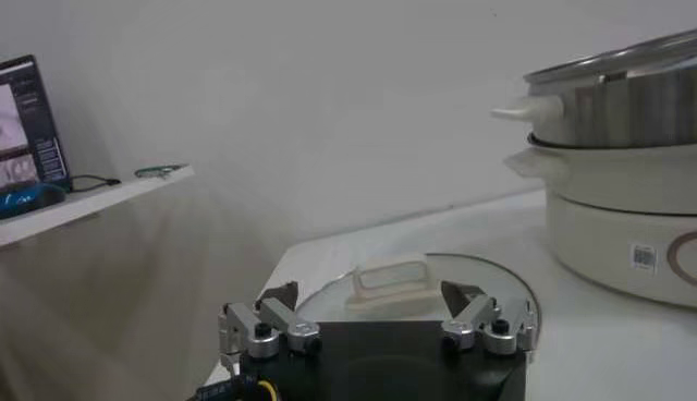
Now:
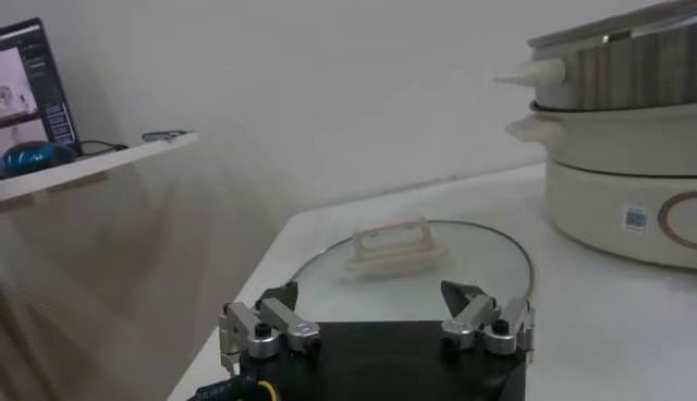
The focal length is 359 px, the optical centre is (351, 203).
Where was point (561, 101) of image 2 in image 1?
[560, 137]
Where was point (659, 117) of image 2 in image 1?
[663, 155]
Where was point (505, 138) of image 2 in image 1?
[502, 167]
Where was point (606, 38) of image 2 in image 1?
[602, 78]
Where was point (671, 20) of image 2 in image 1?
[668, 62]
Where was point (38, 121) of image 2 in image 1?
[29, 156]
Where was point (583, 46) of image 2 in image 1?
[580, 84]
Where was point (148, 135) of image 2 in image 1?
[141, 172]
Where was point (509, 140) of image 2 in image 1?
[505, 168]
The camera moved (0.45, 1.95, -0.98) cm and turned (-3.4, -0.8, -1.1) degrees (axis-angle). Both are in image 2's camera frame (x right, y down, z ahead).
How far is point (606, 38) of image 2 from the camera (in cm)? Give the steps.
Same point in image 1: (602, 78)
Lens distortion: small
With the camera's turn undone = (602, 78) rotated by (3.4, 0.8, 1.1) degrees = (618, 57)
Disparity in y = 57 − 38 = 19 px
Pixels from centre = 57 − 203 = -146 px
Depth = (focal length × move down − pixels from centre × move ahead) / disparity = (359 × 1.95 − (-146) × (-0.98)) / 19 = (700.05 − 143.08) / 19 = 556.97 / 19 = 29.3 cm
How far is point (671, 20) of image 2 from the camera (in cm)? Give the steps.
Same point in image 1: (668, 62)
Lens distortion: small
With the camera's turn undone = (668, 62) rotated by (3.4, 0.8, 1.1) degrees = (688, 41)
Disparity in y = 41 − 20 = 21 px
Pixels from centre = 41 − 203 = -162 px
Depth = (focal length × move down − pixels from centre × move ahead) / disparity = (359 × 1.95 − (-162) × (-0.98)) / 21 = (700.05 − 158.76) / 21 = 541.29 / 21 = 25.8 cm
